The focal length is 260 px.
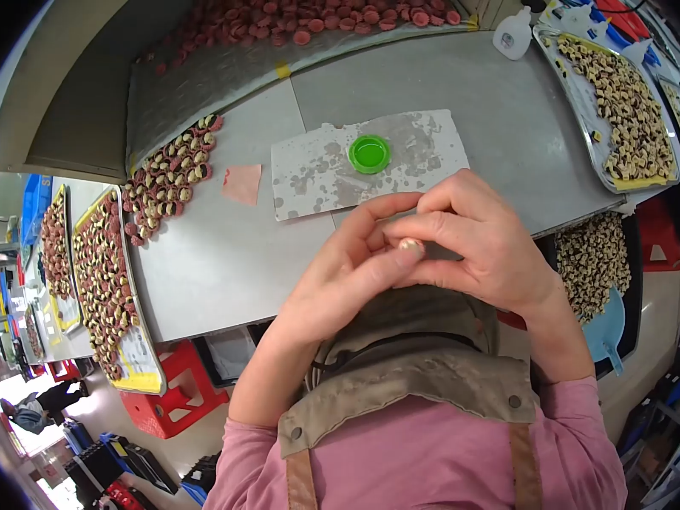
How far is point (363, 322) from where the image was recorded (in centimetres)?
37.3

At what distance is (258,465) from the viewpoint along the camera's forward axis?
0.650 ft

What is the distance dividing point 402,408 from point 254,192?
260mm

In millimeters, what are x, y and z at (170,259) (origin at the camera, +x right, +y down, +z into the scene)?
(-232, 4, 303)

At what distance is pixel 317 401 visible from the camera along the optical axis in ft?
0.698

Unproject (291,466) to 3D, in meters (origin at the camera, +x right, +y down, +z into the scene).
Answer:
(-0.043, 0.174, 0.161)

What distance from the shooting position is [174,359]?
3.521 feet

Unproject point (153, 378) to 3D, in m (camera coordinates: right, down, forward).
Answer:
(-0.329, 0.211, 0.332)

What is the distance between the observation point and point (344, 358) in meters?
0.357

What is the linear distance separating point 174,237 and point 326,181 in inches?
8.68

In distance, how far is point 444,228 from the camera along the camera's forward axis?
157mm

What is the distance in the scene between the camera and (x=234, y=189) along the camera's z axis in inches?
10.94

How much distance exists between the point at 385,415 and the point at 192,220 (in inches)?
12.00

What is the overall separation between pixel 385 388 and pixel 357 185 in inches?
6.93

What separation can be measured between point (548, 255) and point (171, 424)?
1.576 m

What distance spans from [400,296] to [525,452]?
0.263 metres

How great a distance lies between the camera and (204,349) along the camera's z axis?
0.783 m

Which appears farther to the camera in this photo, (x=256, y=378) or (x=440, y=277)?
(x=256, y=378)

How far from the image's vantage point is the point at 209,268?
0.290 metres

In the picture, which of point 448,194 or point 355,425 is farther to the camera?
point 355,425

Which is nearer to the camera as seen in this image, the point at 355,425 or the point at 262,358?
the point at 355,425
